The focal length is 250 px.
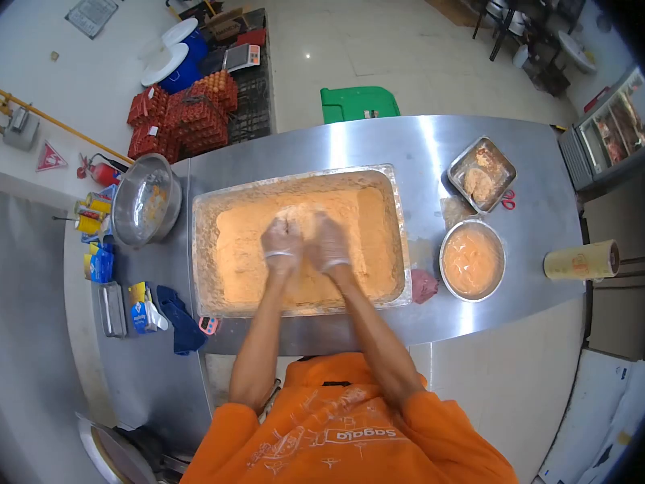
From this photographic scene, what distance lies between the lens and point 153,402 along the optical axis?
65.8 cm

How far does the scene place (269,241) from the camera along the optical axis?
47.6cm

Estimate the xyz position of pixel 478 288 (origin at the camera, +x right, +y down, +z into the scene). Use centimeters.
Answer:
(43.3, 12.3, 57.8)

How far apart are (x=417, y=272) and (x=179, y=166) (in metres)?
0.897

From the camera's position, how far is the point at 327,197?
2.243ft

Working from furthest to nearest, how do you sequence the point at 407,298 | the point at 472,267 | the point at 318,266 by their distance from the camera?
1. the point at 472,267
2. the point at 407,298
3. the point at 318,266

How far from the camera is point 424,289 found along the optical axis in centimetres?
62.2

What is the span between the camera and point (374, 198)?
684 mm

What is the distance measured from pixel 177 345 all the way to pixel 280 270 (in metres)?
0.577

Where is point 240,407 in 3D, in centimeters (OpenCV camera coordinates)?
(-12.5, 26.3, 31.3)

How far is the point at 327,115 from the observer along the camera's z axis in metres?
1.104

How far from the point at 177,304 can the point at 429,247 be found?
0.832m

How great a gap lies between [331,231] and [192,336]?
606 millimetres

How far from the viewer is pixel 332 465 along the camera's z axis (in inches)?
7.82

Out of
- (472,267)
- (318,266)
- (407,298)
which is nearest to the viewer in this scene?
(318,266)

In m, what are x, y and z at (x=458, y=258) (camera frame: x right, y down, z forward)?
(0.369, 0.042, 0.596)

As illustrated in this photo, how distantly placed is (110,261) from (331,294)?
0.928 meters

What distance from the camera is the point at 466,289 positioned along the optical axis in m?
0.581

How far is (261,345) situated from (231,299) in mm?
341

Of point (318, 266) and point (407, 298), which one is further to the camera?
point (407, 298)

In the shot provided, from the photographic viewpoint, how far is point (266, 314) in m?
0.417

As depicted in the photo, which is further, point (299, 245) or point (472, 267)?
point (472, 267)
